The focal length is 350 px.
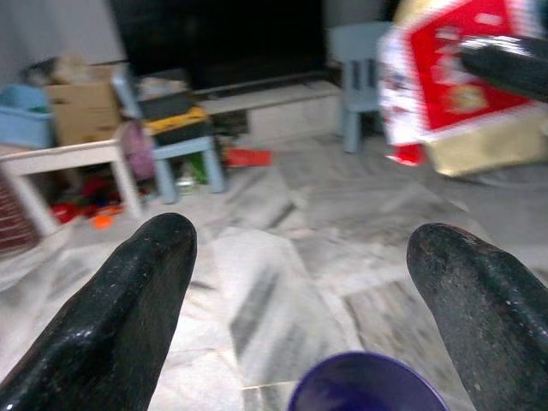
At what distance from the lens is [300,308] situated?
1.128 m

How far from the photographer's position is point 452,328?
8.1cm

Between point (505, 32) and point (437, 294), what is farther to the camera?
point (505, 32)

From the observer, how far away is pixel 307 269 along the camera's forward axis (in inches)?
49.98

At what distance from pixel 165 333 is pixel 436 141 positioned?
0.918ft

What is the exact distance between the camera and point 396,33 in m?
0.277

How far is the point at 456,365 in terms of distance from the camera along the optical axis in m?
0.081

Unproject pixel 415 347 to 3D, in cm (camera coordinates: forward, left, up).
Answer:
(99.9, -40.8, -40.8)

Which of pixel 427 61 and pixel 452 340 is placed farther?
pixel 427 61

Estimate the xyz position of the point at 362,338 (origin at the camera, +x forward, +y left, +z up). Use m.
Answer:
(1.030, -0.262, -0.394)

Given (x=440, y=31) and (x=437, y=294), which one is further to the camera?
(x=440, y=31)

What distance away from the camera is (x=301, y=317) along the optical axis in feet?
3.611

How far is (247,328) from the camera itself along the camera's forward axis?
1079 mm

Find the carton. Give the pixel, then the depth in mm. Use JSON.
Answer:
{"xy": [459, 85], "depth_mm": 252}

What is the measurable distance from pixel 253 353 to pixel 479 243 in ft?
3.380

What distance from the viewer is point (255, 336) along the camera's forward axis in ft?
3.464

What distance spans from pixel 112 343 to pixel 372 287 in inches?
47.70

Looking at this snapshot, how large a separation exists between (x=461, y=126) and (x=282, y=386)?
0.874 metres
